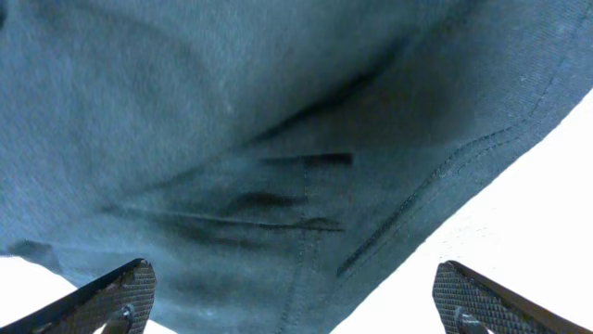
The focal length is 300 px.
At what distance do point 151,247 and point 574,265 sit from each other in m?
0.194

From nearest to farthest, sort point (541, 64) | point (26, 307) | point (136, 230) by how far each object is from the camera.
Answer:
point (541, 64), point (136, 230), point (26, 307)

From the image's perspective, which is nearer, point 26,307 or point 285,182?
point 285,182

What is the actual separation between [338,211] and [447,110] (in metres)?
0.061

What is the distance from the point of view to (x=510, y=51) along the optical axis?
107 millimetres

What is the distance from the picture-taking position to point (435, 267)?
0.141 meters

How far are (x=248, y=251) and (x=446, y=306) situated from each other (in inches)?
3.42

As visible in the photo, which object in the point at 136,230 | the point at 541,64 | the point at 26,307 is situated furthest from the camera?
the point at 26,307

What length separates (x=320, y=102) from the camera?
0.389 ft

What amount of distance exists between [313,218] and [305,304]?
4.9 centimetres

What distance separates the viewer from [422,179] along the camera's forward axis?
128 mm

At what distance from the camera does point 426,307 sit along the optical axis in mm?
148

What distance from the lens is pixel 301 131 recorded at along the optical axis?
0.123 m

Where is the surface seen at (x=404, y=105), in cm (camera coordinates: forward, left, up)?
(11.8, -4.3, 2.4)

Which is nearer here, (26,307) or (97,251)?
(97,251)

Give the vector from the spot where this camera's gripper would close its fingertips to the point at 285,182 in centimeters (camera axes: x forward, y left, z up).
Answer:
(3.8, 0.3, 2.8)

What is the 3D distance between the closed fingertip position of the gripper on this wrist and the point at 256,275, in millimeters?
59

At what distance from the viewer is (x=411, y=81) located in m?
0.115

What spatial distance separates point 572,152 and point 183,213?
16.4 cm

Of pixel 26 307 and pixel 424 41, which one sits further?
pixel 26 307

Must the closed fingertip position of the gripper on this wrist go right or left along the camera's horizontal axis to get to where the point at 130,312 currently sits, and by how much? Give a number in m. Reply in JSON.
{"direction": "left", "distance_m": 0.045}

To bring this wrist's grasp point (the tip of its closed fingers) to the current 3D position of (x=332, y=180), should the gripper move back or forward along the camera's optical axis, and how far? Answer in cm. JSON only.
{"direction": "forward", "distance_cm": 3.6}

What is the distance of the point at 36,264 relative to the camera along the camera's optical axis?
15.6cm

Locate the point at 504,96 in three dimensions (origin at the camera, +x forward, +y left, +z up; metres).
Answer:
(0.113, -0.080, 0.026)

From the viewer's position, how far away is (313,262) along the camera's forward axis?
144 millimetres

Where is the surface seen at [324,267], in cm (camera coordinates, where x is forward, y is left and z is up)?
(14.5, -1.5, -4.9)
